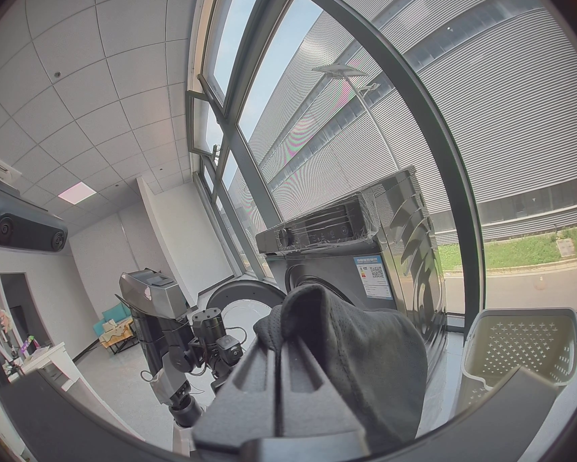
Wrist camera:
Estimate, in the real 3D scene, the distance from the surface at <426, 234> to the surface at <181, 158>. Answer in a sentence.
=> Taking depth into account, the surface at <426, 234> and the surface at <181, 158> are 426.7 centimeters apart.
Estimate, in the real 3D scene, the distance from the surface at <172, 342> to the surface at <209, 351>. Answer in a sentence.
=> Taking depth into account, the surface at <172, 342> and the surface at <209, 351> are 8.9 centimeters apart.
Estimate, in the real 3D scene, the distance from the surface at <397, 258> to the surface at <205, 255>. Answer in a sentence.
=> Taking depth into account, the surface at <397, 258> and the surface at <205, 255> are 463.7 centimeters apart.
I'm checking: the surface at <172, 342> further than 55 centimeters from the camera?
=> no
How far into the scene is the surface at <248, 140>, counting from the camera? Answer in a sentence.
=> Measured from the camera, the surface at <248, 140> is 168.8 centimeters away.
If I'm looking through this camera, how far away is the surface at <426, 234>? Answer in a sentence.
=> The camera is separated from the surface at <426, 234> by 47.1 centimeters.
